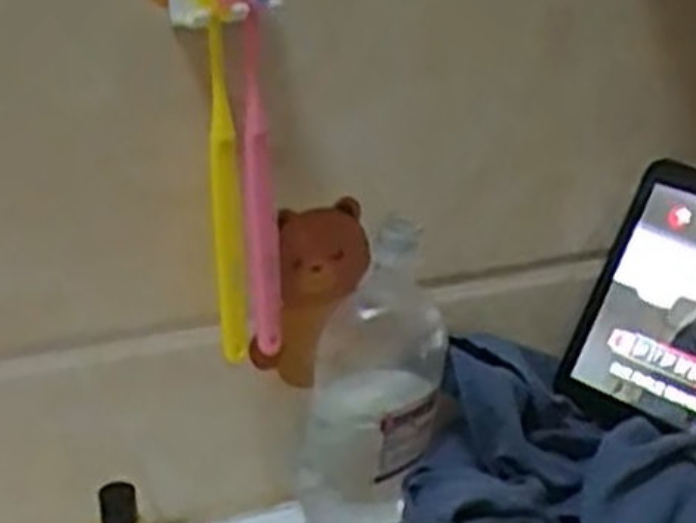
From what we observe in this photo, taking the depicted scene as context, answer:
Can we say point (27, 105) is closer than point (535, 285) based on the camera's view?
Yes

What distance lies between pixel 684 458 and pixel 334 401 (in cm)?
17.2

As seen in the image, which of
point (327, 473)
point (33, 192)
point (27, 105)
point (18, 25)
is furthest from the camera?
point (327, 473)

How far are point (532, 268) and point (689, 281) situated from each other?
0.083 m

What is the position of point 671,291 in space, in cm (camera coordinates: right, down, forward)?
(17.2, 1.6, 60.0)

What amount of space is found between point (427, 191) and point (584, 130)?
0.096m

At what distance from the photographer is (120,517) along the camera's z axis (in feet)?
1.637

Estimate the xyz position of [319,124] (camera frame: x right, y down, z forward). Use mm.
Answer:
(-13, -65, 533)

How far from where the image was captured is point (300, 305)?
564mm

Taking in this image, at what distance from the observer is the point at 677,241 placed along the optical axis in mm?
607

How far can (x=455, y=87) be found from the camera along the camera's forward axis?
55.4 centimetres

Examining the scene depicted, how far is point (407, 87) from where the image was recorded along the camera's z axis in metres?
0.541

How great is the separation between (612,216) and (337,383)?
19.2cm

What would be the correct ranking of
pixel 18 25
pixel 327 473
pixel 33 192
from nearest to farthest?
pixel 18 25 < pixel 33 192 < pixel 327 473

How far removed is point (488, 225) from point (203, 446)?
0.624 ft

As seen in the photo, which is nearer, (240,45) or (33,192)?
(240,45)

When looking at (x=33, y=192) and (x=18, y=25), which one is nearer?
(x=18, y=25)

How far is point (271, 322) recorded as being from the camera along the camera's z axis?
1.712 ft

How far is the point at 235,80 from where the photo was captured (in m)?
0.475

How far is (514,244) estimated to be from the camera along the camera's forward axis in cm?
61.0

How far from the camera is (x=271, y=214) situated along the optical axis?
1.691 feet

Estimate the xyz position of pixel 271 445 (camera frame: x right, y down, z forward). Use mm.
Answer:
(-40, 96, 575)

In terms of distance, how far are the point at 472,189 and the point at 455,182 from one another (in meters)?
0.012
